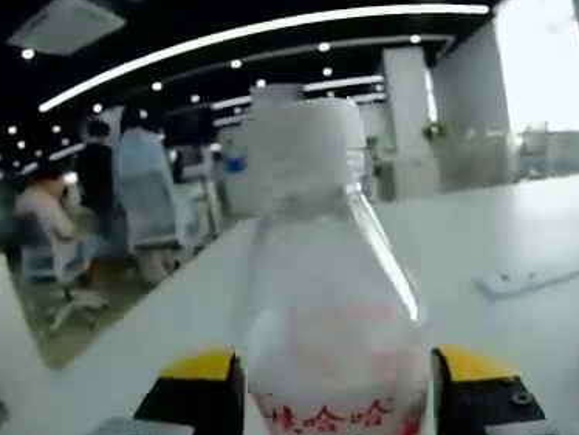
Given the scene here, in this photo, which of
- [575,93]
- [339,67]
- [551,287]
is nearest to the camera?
[551,287]

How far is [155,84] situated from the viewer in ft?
15.971

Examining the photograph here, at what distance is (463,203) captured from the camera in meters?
0.686

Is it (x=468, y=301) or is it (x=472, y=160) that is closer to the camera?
(x=468, y=301)

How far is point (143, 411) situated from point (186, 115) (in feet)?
11.017

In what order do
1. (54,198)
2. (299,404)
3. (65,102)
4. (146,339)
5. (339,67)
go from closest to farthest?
(299,404) < (146,339) < (54,198) < (65,102) < (339,67)

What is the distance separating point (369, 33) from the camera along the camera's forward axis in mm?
4445

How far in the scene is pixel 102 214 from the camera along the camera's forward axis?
2.751m

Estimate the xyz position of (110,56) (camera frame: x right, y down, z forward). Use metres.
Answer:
(-2.402, -2.032, 3.454)

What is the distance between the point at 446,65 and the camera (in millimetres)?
5130

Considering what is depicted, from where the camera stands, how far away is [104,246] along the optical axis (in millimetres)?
2408

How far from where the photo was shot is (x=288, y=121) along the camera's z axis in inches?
3.04

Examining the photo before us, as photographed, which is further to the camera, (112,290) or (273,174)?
(112,290)

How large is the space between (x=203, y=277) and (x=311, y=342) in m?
0.462

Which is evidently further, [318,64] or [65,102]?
[318,64]

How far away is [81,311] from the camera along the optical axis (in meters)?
2.093

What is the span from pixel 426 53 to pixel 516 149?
11.325 feet

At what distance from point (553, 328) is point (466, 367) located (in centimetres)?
20.3

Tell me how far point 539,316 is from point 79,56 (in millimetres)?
4649

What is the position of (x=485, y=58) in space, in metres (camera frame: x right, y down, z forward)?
(2.760, -2.336, 3.736)

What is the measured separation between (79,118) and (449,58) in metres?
6.424

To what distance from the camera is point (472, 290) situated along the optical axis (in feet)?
0.984

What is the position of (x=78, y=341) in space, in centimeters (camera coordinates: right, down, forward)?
(-144.0, 81.3, 175.4)
